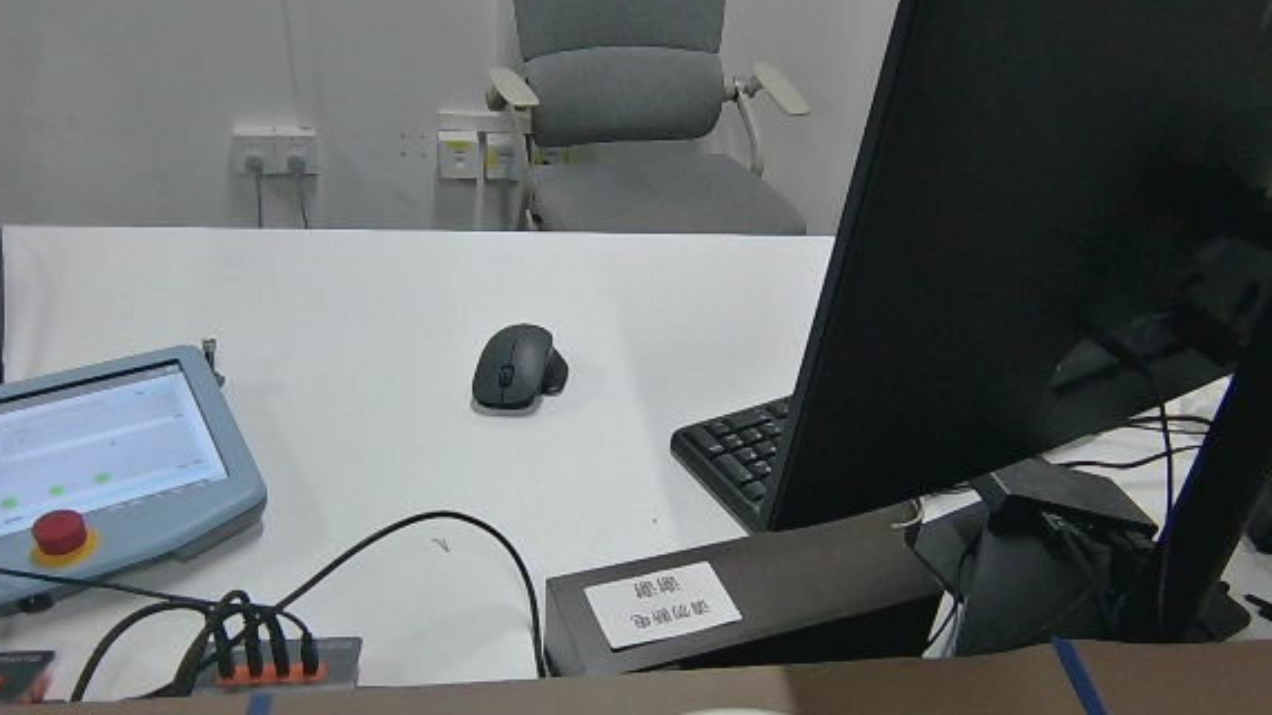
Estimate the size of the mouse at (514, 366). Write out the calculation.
Physical size ≈ 7.6 cm
Edge pixels: (477, 366), (566, 366)
Size in pixels = 566 - 477 = 89 px
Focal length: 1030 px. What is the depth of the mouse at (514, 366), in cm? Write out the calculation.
Depth = focal length * physical size / size in pixels = 1030 * 7.6 / 89 = 88.0 cm
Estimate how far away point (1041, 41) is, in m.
0.411
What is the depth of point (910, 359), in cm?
50.1
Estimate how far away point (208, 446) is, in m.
0.732
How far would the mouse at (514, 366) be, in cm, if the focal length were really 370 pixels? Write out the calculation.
Depth = focal length * physical size / size in pixels = 370 * 7.6 / 89 = 31.6 cm
